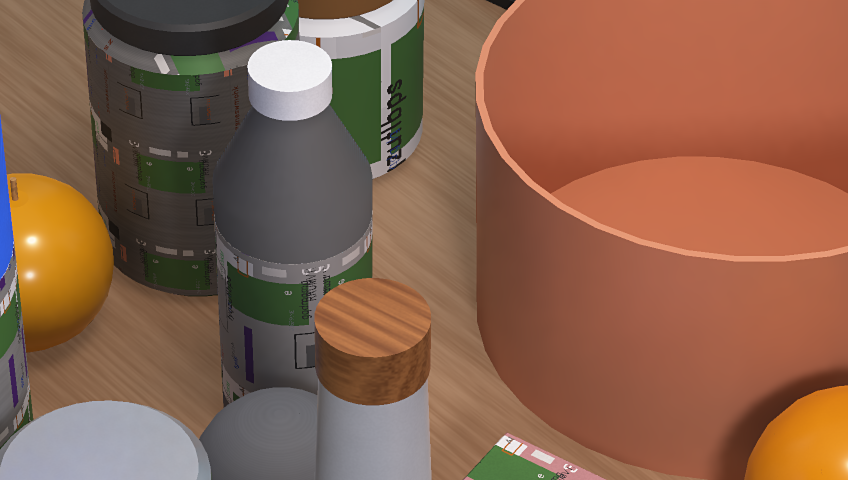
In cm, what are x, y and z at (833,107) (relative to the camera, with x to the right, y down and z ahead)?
(17.2, -5.6, 123.2)

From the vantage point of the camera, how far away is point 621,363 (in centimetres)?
110.1

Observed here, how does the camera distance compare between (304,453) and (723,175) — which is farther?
(723,175)

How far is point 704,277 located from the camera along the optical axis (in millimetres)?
1058

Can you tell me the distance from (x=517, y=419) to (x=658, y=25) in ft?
0.605

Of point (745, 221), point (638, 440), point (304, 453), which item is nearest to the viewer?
point (304, 453)

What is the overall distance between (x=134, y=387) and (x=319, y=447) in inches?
15.66

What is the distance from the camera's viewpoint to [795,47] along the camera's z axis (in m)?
1.224

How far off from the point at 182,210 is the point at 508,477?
183mm

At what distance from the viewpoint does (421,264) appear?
4.005 feet

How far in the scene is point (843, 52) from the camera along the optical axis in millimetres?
1213

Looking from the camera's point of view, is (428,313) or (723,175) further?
(723,175)

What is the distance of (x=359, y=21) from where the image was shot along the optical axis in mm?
1199

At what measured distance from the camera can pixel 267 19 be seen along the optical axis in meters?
1.127

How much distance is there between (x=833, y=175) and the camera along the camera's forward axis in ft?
4.108

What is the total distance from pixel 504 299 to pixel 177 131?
143 millimetres

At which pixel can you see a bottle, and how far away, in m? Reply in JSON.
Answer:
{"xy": [286, 220], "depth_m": 1.056}

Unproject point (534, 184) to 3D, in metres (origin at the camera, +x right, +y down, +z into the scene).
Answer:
(0.041, -0.020, 1.082)
